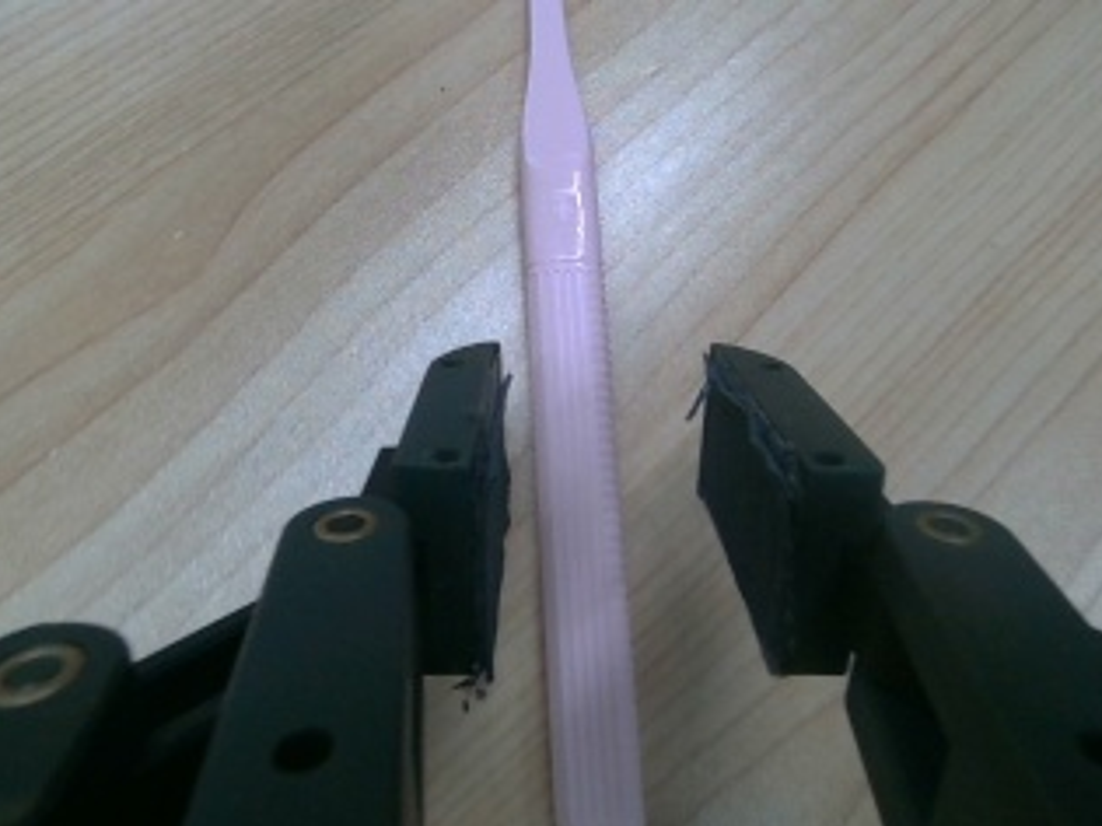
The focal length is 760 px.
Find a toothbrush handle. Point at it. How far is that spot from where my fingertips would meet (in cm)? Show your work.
Where the fingertips would meet: pixel (624, 433), depth ≈ 11.2 cm
Toothbrush handle: pixel (578, 526), depth ≈ 12.1 cm
Forward = object depth - fingertip depth = 12.1 - 11.2 = 0.9 cm
Right of the fingertips ≈ -0.6 cm
Down from the fingertips ≈ 1.5 cm
Total distance = √(forward² + right² + down²) = √(0.9² + (-0.6)² + 1.5²) = 1.8 cm
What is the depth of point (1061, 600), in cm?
6.3
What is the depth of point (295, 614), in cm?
6.3
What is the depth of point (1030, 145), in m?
0.143
